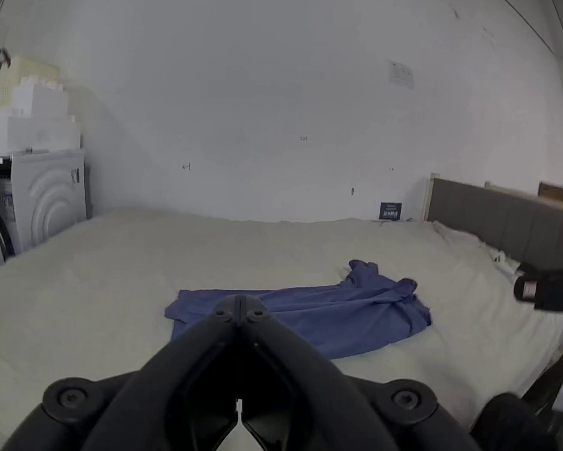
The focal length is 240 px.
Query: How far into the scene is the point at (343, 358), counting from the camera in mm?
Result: 445 mm.
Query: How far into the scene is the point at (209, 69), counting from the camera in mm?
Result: 1101 mm.
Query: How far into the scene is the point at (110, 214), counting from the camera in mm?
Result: 1022 mm.
